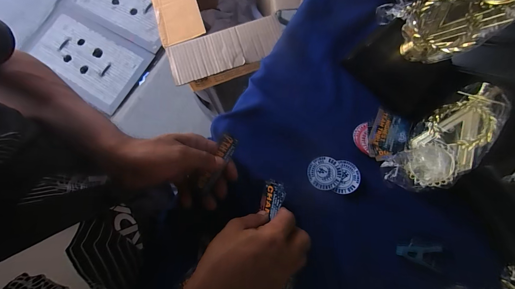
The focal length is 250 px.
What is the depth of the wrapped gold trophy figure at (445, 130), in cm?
32.6
